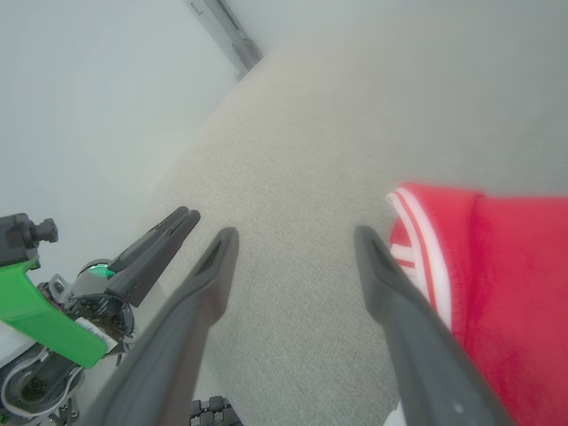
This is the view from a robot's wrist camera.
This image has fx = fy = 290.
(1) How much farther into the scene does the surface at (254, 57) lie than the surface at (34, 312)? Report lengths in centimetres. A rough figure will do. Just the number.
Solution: 95
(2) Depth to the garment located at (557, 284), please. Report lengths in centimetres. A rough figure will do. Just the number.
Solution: 13
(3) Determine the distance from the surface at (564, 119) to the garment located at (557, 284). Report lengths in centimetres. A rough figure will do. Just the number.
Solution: 13
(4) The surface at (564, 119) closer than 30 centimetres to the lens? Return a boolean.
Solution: True
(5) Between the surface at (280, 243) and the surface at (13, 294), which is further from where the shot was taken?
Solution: surface at (280, 243)
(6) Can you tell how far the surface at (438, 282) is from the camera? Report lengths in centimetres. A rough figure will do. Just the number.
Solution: 15
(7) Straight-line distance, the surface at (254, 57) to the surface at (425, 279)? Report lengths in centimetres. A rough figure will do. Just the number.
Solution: 117
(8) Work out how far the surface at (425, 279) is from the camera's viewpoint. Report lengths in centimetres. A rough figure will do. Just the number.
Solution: 15
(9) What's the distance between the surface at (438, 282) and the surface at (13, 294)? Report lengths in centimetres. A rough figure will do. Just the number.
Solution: 25
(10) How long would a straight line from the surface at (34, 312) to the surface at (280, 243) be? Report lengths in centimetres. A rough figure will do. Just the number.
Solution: 19
